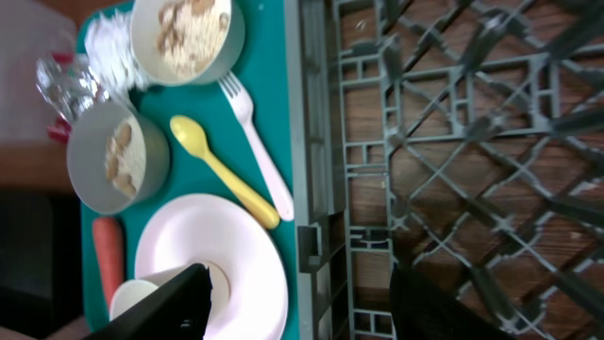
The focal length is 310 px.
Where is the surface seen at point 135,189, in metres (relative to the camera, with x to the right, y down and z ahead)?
(-0.192, 0.024, 0.357)

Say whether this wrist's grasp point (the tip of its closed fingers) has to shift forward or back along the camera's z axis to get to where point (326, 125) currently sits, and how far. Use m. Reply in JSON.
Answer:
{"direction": "forward", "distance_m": 0.129}

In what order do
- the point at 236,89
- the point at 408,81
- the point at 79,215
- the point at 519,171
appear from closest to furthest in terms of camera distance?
the point at 519,171, the point at 408,81, the point at 236,89, the point at 79,215

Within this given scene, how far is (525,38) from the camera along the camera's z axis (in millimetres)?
216

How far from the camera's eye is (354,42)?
0.244 meters

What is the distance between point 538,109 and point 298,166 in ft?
0.584

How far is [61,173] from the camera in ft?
1.366

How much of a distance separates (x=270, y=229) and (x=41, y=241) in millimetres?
365

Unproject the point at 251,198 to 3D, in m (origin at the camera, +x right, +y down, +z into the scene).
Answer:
(-0.047, 0.029, 0.299)

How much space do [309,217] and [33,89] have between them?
36.3 cm

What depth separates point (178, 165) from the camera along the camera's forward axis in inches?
13.38

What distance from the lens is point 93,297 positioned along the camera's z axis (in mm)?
385

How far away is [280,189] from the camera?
29.0 centimetres

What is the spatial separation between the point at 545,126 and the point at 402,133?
0.312 ft

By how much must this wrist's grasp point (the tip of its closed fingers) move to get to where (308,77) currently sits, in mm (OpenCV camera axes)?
(6, -94, 104)

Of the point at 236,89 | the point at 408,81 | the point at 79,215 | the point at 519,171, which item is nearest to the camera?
the point at 519,171

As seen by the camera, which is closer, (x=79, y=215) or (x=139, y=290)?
(x=139, y=290)

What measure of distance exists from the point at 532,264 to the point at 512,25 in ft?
0.569

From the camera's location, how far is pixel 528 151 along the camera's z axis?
22.0 centimetres

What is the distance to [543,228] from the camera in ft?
0.732

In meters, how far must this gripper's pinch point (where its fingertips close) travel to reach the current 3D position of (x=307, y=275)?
0.097

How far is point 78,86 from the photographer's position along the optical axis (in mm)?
356

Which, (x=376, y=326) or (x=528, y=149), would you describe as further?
(x=376, y=326)

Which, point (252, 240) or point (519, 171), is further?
point (252, 240)

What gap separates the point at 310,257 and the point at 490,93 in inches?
7.13

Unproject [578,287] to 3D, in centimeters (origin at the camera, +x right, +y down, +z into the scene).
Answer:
(17.3, 7.4, 18.9)

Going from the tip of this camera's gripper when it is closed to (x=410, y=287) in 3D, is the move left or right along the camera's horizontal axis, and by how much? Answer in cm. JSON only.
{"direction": "right", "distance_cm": 2.9}
